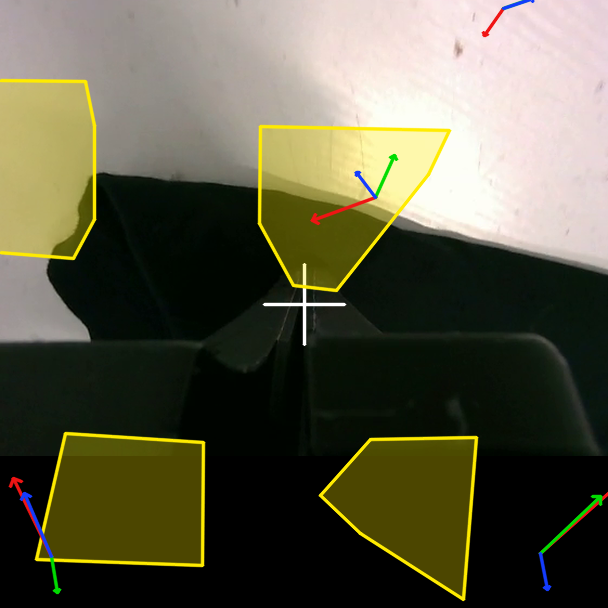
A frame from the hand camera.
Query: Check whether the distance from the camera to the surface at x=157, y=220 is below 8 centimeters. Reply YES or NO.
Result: NO.
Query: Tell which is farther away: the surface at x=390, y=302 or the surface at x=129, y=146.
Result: The surface at x=390, y=302.
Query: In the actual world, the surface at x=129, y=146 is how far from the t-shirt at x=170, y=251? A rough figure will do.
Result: 4 centimeters.
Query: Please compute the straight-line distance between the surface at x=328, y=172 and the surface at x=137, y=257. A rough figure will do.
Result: 7 centimeters.
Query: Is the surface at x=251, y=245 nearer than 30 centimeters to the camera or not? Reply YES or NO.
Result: YES.
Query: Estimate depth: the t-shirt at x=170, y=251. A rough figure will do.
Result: 14 centimeters.
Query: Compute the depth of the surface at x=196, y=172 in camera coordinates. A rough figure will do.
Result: 14 centimeters.
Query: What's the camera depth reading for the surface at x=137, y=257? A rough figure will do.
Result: 14 centimeters.
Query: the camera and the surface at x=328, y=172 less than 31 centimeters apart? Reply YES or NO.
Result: YES.
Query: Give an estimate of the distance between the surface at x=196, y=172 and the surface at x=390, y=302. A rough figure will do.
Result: 8 centimeters.
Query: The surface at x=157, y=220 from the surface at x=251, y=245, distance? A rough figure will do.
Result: 3 centimeters.
